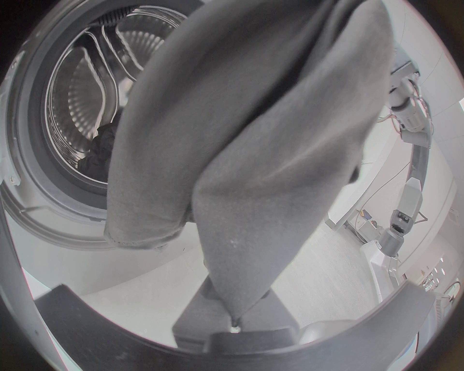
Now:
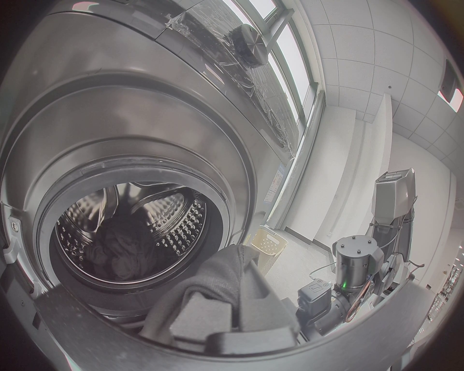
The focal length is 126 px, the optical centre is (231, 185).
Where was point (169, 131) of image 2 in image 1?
out of view
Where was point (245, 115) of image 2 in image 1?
out of view
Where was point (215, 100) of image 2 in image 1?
out of view
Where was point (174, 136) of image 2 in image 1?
out of view
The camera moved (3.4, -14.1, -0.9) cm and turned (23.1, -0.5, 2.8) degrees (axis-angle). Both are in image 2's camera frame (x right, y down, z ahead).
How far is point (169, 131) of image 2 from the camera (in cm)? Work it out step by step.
In image 1: out of view, so can't triangulate
Depth ≈ 10.8 cm
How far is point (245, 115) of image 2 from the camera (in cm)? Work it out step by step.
In image 1: out of view, so can't triangulate
Depth ≈ 15.3 cm
